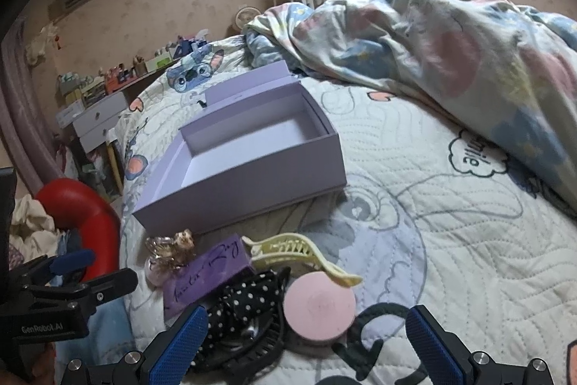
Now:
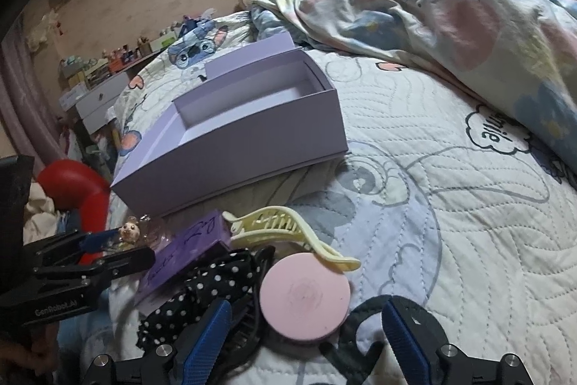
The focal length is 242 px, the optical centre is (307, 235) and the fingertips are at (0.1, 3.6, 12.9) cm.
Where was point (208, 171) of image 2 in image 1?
[227, 202]
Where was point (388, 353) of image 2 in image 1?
[388, 347]
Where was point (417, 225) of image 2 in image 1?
[406, 245]
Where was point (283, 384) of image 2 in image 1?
[305, 378]
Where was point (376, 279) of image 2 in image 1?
[375, 290]
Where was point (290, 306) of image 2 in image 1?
[309, 315]
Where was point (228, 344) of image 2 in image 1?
[258, 349]
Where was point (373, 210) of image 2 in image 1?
[369, 234]
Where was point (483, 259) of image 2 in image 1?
[462, 269]
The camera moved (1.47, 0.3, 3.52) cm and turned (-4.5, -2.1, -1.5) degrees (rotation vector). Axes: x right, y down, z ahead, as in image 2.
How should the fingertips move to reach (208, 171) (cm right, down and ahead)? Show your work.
In image 1: (227, 202)
Lens distortion: too large to triangulate
Depth by eye ≈ 18.4 cm
Right of the camera ≈ -8.2 cm
Down from the camera ≈ -5.3 cm
Offset = (right, down, depth) - fingertips = (-8.2, -5.3, 18.4) - (0.1, 3.6, 12.9) = (-8.3, -8.9, 5.5) cm
Between the fingers? no
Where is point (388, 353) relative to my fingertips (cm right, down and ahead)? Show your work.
In image 1: (388, 347)
Lens distortion: too large to triangulate
Depth by eye ≈ 11.6 cm
Right of the camera ≈ 4.5 cm
Down from the camera ≈ 6.5 cm
Offset = (right, down, depth) - fingertips = (4.5, 6.5, 11.6) - (0.1, 3.6, 12.9) = (4.4, 2.9, -1.3) cm
Between the fingers? no
